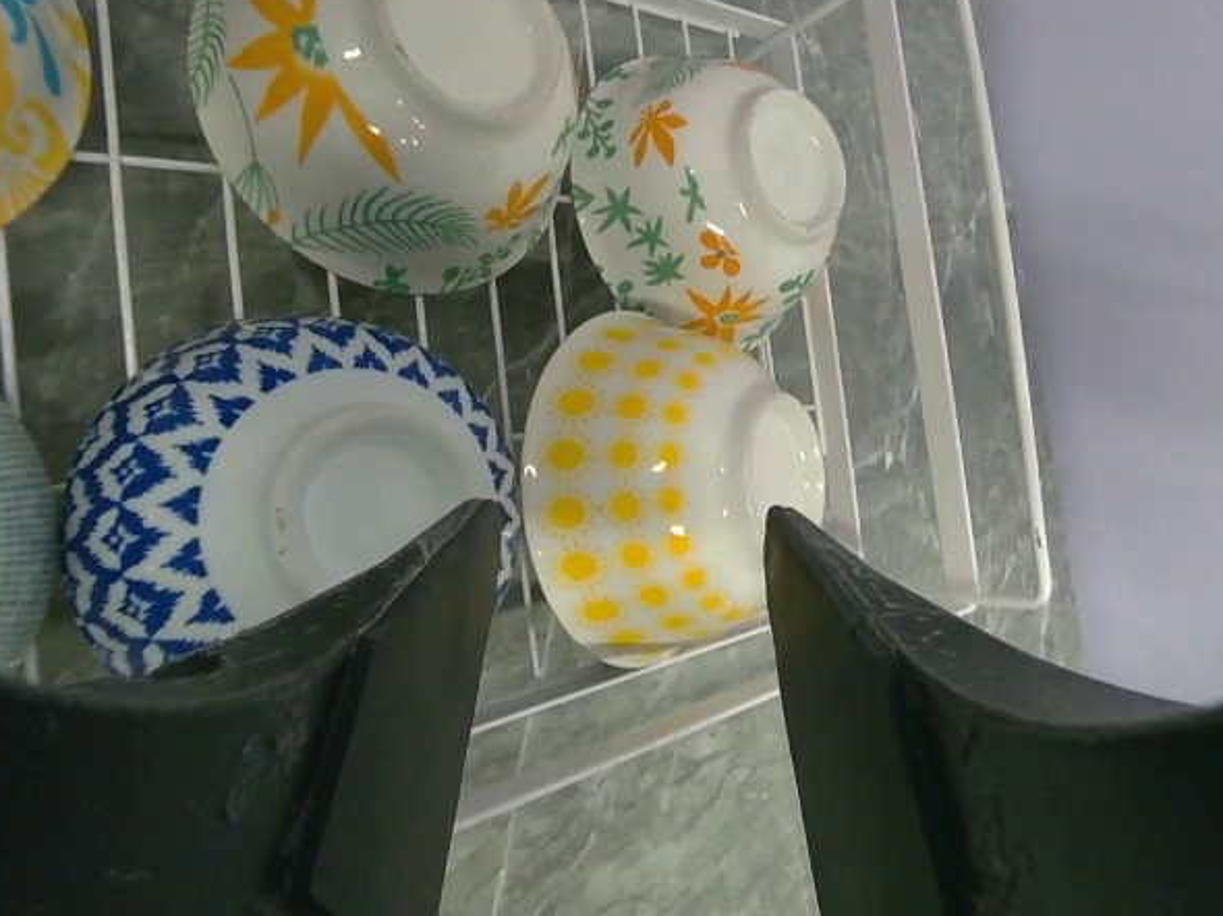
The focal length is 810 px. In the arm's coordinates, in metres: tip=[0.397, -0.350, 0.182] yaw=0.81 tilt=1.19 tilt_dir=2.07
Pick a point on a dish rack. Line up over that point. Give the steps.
Dish rack: at (761, 40)
Where the gripper would land: (356, 559)
Error right in the image ≈ 0.149 m
Error up in the image ≈ 0.240 m
Image right, in the arm's axes = (cos(yaw), sin(yaw)) = (cos(0.81), sin(0.81)) = (0.689, 0.724)
Image up, in the arm's axes = (-sin(yaw), cos(yaw)) = (-0.724, 0.689)
Move = error right * image right + error up * image up = 0.149 * (0.689, 0.724) + 0.240 * (-0.724, 0.689) = (-0.071, 0.273) m
New position = tip + move = (0.397, -0.350) + (-0.071, 0.273) = (0.326, -0.077) m
Length of the move = sqrt((-0.071)^2 + 0.273^2) = 0.282 m
Lined up to begin with (within 0.02 m)? 0.282 >= 0.02, so no
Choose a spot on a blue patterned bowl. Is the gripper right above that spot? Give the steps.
Blue patterned bowl: at (278, 450)
Where the gripper would land: (356, 559)
Error right in the image ≈ -0.050 m
Error up in the image ≈ 0.017 m
Image right, in the arm's axes = (cos(yaw), sin(yaw)) = (cos(0.81), sin(0.81)) = (0.689, 0.724)
Image up, in the arm's axes = (-sin(yaw), cos(yaw)) = (-0.724, 0.689)
Move = error right * image right + error up * image up = -0.050 * (0.689, 0.724) + 0.017 * (-0.724, 0.689) = (-0.047, -0.024) m
New position = tip + move = (0.397, -0.350) + (-0.047, -0.024) = (0.350, -0.374) m
Length of the move = sqrt((-0.047)^2 + (-0.024)^2) = 0.053 m
Lined up (within 0.02 m)? 0.053 >= 0.02, so no
